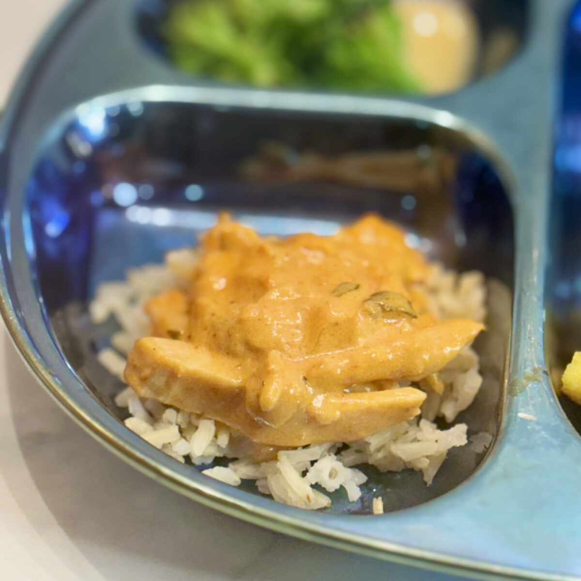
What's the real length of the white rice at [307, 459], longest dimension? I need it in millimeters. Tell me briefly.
Best guess, 77 mm.
